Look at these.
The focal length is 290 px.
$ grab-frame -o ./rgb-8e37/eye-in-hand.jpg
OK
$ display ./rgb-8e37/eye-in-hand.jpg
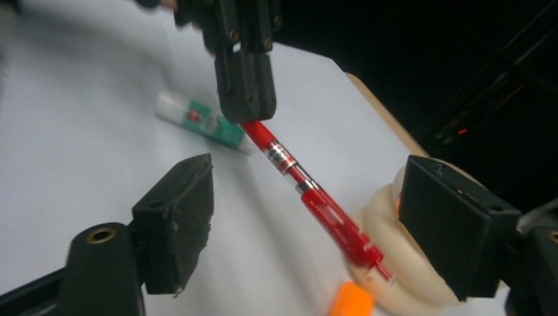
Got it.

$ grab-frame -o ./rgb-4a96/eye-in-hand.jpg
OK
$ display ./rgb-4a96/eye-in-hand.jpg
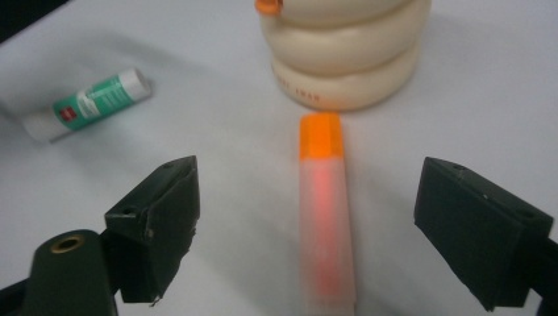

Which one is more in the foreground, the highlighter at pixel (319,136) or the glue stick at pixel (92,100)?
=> Should be the highlighter.
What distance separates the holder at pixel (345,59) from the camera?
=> I'd estimate 154 mm.
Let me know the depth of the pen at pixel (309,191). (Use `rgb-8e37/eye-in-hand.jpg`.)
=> The camera is 151 mm from the pen at pixel (309,191).
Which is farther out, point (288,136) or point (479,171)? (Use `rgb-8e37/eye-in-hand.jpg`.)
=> That would be point (479,171).
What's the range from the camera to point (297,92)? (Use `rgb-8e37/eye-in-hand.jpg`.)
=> 428 mm, roughly.
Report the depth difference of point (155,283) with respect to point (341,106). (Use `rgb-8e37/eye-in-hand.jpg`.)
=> Roughly -399 mm.
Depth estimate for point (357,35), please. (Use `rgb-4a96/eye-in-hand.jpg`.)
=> About 145 mm from the camera.
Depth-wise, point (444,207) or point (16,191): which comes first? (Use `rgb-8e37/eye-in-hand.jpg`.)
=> Should be point (444,207).
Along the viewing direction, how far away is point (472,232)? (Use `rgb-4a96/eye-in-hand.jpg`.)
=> That's 73 mm.
